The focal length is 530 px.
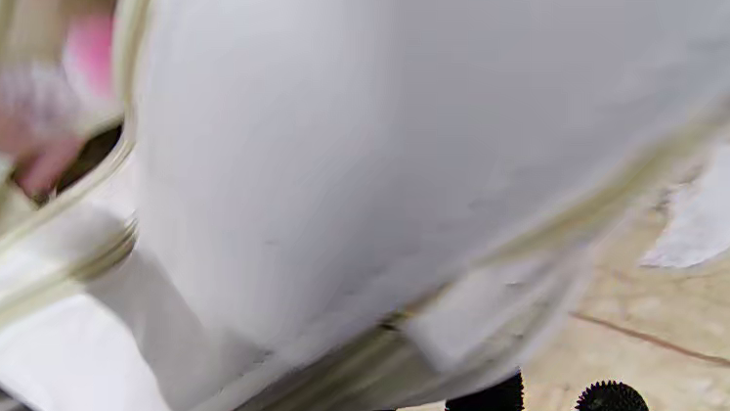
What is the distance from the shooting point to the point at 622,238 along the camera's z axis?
19.5cm

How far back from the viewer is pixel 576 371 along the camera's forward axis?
231 mm

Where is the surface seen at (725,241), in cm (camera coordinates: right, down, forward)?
(11.6, 1.2, 18.0)

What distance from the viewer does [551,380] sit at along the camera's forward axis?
0.239m

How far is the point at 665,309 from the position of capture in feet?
0.654

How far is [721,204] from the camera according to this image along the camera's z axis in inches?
6.91

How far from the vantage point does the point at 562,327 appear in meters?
0.223

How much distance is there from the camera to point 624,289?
0.203m

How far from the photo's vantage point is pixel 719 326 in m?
0.193

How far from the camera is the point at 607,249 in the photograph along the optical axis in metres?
0.199
